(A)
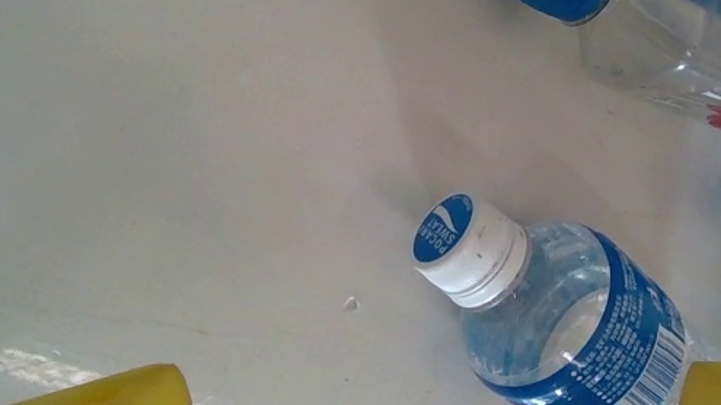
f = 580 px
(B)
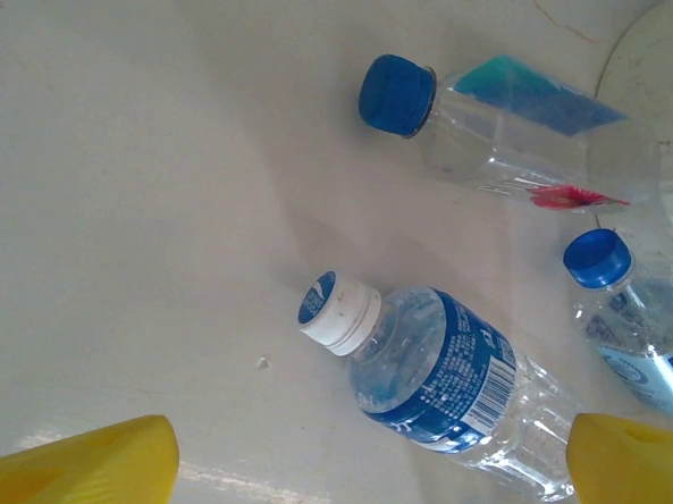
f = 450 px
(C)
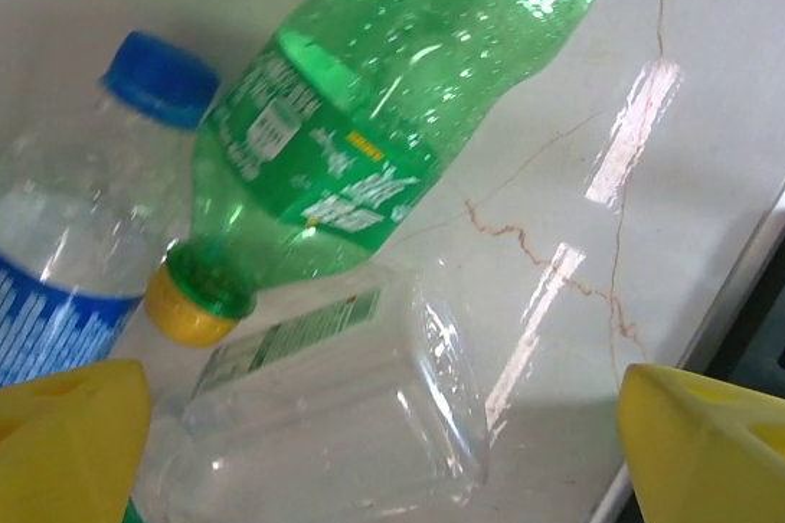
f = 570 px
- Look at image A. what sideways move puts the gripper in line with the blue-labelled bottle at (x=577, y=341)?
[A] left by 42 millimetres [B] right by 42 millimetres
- B
